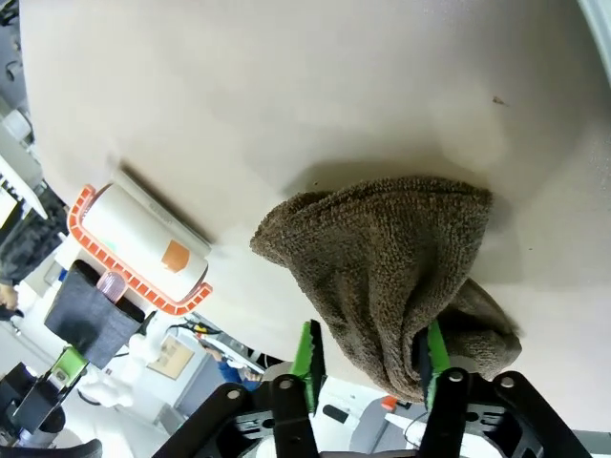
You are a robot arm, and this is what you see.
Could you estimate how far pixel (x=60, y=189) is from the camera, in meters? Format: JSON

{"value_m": 0.521}

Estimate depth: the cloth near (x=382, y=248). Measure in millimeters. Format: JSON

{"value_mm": 112}

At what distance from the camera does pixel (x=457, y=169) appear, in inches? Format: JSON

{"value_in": 4.1}

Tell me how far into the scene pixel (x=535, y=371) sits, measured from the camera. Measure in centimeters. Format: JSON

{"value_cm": 18.5}

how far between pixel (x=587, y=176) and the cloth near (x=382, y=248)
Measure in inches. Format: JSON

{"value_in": 2.8}

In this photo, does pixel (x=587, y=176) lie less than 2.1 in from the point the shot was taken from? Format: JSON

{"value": false}

